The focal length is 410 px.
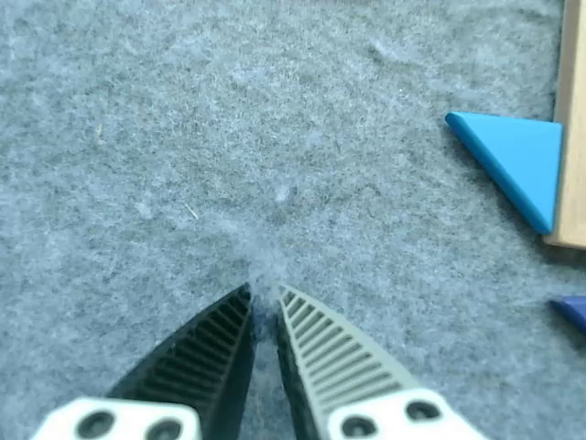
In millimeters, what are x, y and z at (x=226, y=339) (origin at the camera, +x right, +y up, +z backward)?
(-17, -30, -103)

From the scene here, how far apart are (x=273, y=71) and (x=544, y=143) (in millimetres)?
86

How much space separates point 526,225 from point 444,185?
0.028m

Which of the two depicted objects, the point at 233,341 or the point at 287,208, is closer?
the point at 233,341

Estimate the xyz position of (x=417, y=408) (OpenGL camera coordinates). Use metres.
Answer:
(0.022, -0.034, -0.074)

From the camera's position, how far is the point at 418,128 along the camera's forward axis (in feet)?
0.438

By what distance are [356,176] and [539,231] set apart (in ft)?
0.189

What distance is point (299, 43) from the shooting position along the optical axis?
13.6 centimetres

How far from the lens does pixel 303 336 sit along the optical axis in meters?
0.101

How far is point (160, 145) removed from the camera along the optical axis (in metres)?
0.133

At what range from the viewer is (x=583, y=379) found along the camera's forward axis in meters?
0.127

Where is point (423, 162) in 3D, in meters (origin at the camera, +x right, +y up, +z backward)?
(0.042, 0.018, -0.132)

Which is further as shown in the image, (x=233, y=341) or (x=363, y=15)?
(x=363, y=15)

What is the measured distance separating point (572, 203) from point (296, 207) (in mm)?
82

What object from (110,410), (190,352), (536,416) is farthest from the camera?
(536,416)

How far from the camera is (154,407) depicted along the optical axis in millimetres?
72

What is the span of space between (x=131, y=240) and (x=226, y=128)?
4.7 centimetres

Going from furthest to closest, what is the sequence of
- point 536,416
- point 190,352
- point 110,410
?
point 536,416 → point 190,352 → point 110,410

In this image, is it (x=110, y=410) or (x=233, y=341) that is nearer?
(x=110, y=410)

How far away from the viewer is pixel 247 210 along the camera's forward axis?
0.432 ft

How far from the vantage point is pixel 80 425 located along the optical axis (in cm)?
6.9

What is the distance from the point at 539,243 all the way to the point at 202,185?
0.354 feet

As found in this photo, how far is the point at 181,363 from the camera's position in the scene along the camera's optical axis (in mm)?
91
